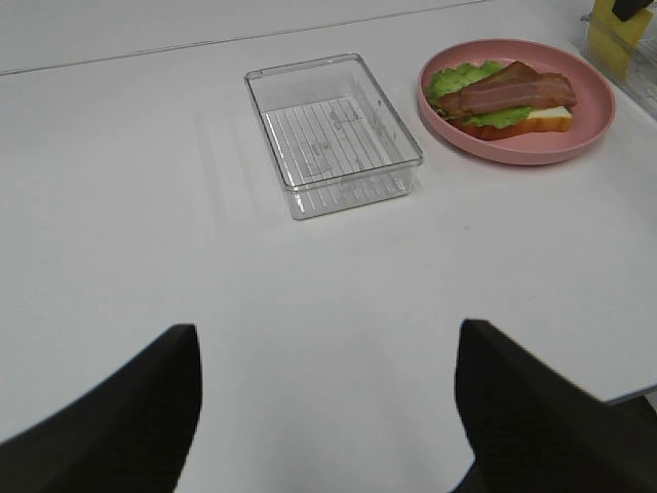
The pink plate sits five hundred thirty-five millimetres from the camera.
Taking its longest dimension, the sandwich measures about one hundred fifty-nine millimetres.
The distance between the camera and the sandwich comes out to five hundred thirty-seven millimetres.
